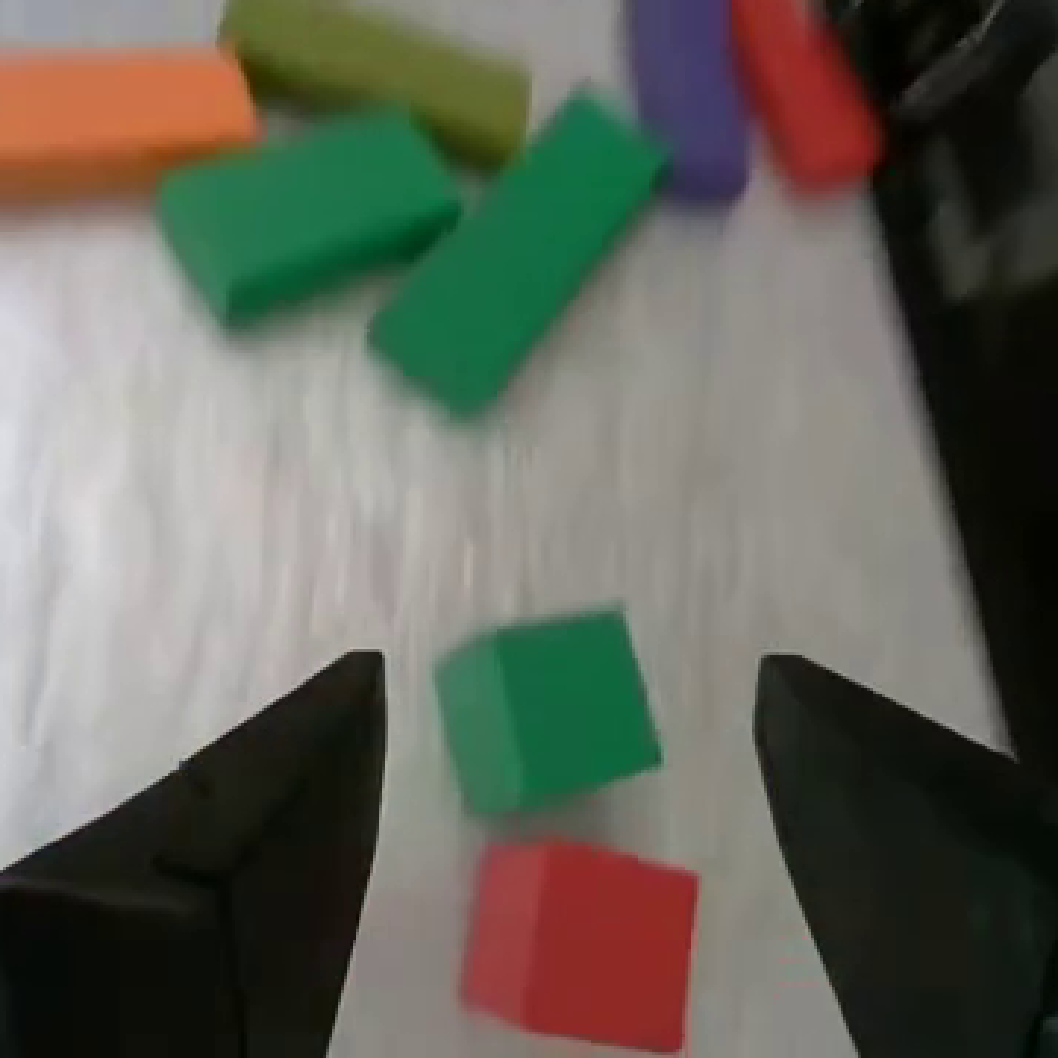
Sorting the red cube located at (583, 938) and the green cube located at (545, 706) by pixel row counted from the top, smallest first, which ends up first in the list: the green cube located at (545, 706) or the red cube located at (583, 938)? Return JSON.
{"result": "the green cube"}
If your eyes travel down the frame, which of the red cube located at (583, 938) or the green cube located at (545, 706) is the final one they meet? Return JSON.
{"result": "the red cube"}
